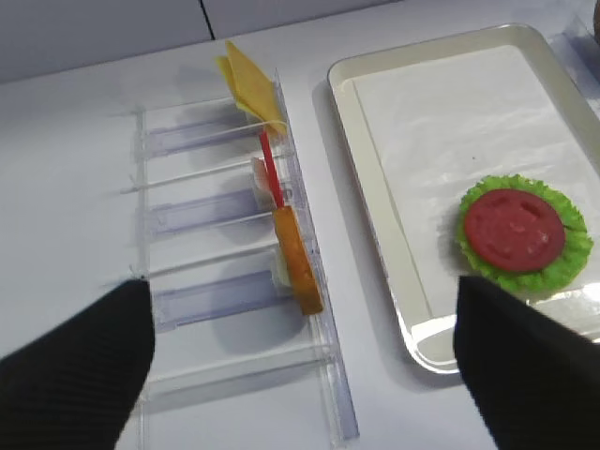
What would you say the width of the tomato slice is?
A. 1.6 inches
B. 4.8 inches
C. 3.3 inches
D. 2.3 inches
C
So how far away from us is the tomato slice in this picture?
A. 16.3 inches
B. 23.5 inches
A
